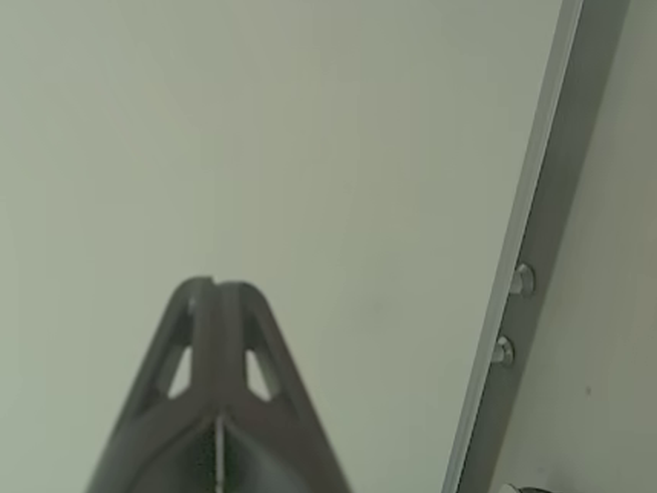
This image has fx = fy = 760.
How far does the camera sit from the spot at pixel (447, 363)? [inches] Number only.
34.5
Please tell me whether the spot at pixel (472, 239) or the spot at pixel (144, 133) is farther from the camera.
spot at pixel (472, 239)
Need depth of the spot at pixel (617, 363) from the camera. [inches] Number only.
32.3
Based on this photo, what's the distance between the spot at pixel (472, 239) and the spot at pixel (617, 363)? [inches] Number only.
7.7
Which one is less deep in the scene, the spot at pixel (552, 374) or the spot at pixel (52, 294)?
spot at pixel (52, 294)
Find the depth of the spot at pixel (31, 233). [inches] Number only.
27.3
